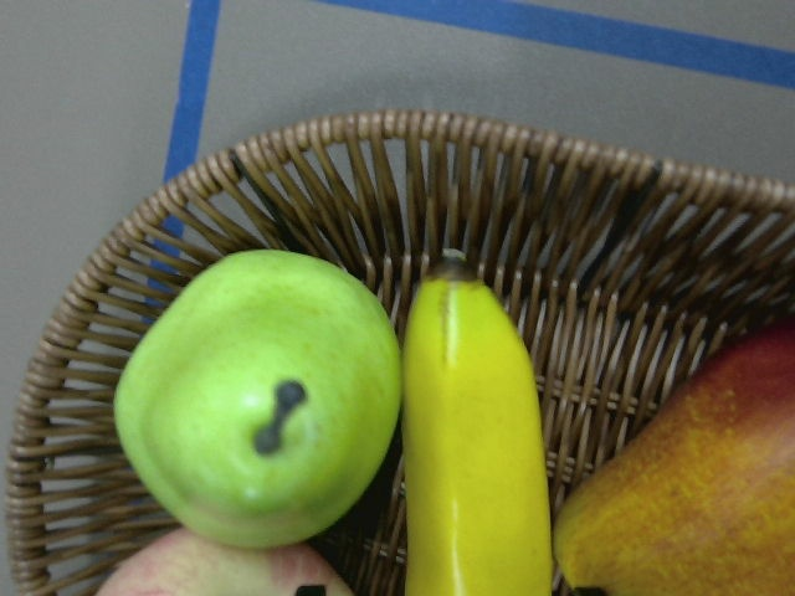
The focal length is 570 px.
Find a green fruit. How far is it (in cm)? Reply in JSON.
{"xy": [254, 396], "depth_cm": 12.4}
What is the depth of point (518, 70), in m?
0.177
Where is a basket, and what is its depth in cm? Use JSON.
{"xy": [496, 175], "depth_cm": 15.5}
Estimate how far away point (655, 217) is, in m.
0.154
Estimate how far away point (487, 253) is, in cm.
17.2
